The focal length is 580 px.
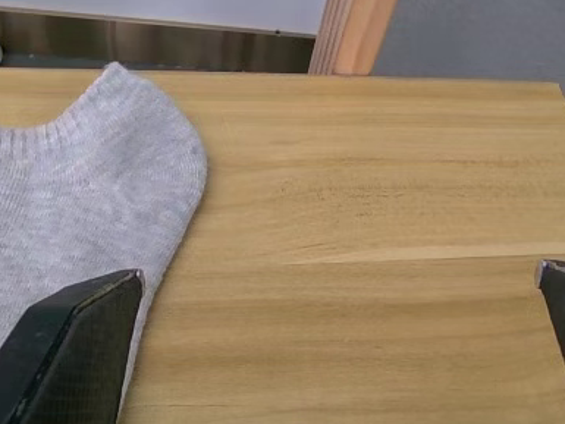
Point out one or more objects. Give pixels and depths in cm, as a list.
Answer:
- outermost light grey sock (28,256): 17.1 cm

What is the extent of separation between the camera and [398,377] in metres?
0.160

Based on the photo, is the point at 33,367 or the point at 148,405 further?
the point at 148,405

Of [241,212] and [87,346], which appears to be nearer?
[87,346]

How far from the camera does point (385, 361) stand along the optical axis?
163 mm

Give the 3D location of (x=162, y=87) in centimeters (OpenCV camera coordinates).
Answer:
(-4.5, -4.6, 21.6)

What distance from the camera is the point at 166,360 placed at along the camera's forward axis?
0.499 feet

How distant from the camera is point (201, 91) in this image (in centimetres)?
21.1

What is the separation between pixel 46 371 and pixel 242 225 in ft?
0.378

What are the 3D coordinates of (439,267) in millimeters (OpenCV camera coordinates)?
(50, 18, 182)

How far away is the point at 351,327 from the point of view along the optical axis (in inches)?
6.50

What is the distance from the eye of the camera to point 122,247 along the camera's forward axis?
0.574 ft

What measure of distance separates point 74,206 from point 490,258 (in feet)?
0.442

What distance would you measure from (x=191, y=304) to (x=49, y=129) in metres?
0.082

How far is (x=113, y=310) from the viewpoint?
0.088m

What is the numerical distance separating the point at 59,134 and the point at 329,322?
0.359 feet

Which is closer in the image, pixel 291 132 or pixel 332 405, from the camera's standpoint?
pixel 332 405

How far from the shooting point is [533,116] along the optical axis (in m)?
0.228
